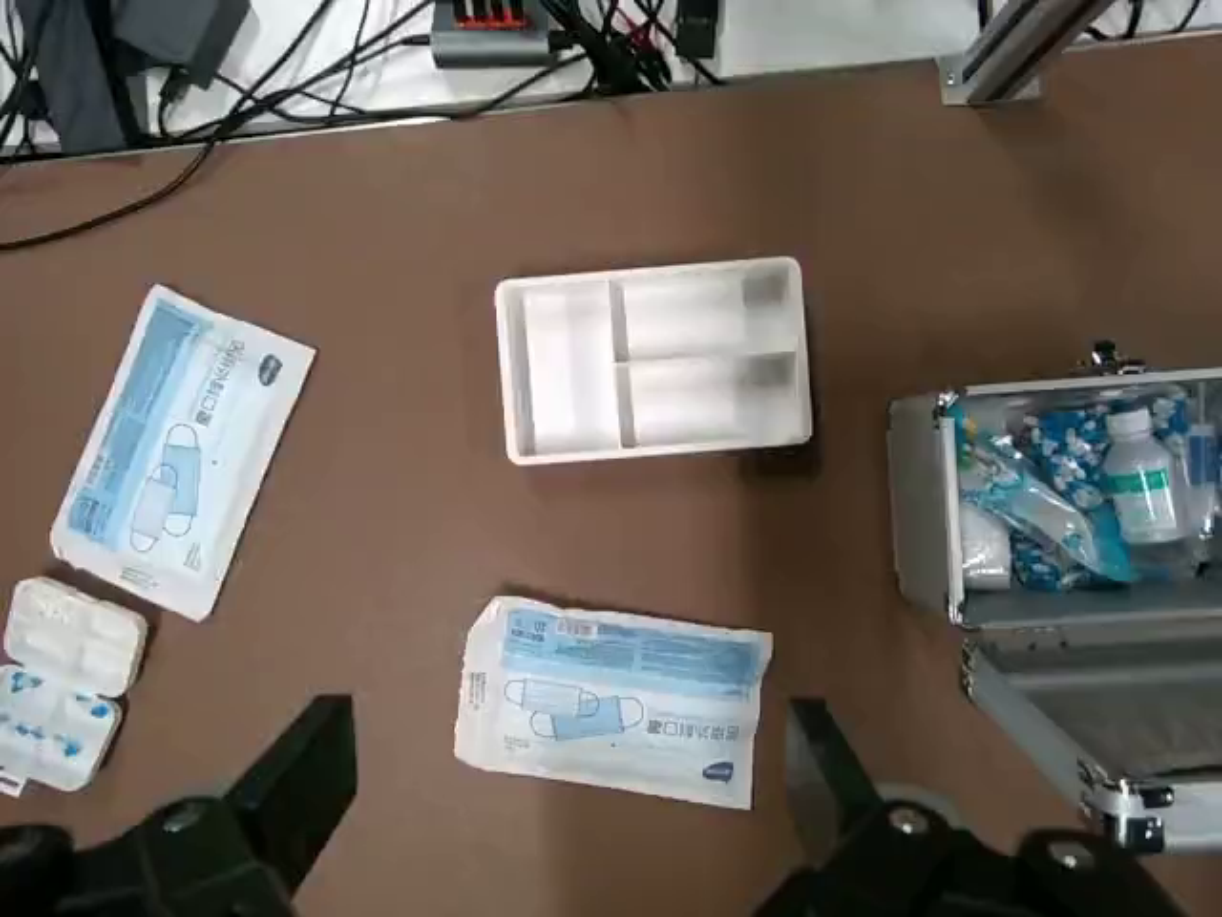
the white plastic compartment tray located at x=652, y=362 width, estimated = 0.15 meters
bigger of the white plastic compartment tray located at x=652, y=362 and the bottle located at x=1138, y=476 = The white plastic compartment tray
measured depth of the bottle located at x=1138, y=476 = 0.53 meters
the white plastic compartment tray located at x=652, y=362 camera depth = 0.60 meters
